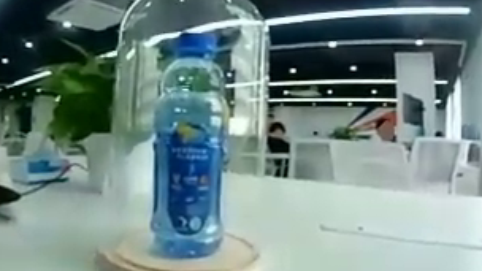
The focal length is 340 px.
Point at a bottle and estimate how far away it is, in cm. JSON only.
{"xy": [187, 230], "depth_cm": 29.4}
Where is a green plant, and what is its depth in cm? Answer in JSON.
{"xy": [81, 87], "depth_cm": 54.2}
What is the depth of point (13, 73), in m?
4.72
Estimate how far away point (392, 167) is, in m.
1.36
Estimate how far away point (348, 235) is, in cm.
43.5
